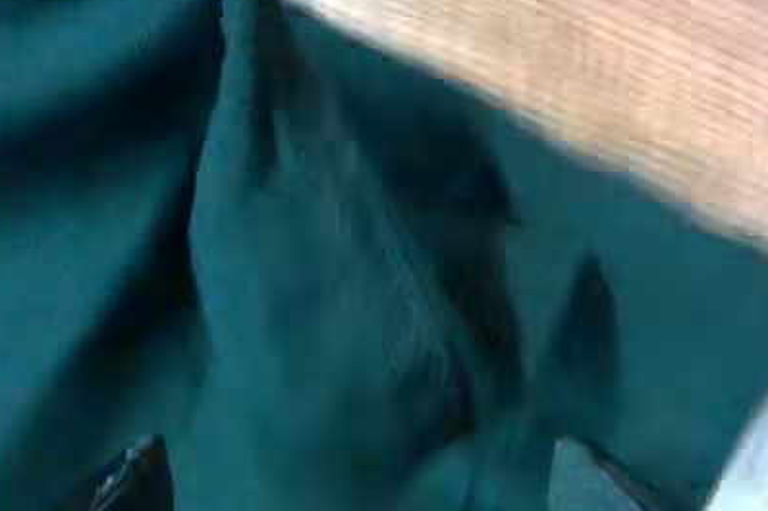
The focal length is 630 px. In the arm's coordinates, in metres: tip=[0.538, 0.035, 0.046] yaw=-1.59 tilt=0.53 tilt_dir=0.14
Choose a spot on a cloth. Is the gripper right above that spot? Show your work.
Cloth: at (346, 282)
Going straight down, the gripper lands at: (395, 411)
Gap right in the picture: about -0.012 m
Gap up in the picture: about 0.030 m
Picture right, in the arm's axes = (cos(yaw), sin(yaw)) = (cos(-1.59), sin(-1.59)) = (-0.019, -1.000)
Picture up, in the arm's axes = (-sin(yaw), cos(yaw)) = (1.000, -0.019)
Move = gap right * picture right + gap up * picture up = -0.012 * (-0.019, -1.000) + 0.030 * (1.000, -0.019) = (0.030, 0.011) m
Goal = tip + move = (0.538, 0.035) + (0.030, 0.011) = (0.568, 0.046) m
Distance to move = sqrt(0.030^2 + 0.011^2) = 0.032 m
Lined up (within 0.02 m)? 0.032 >= 0.02, so no
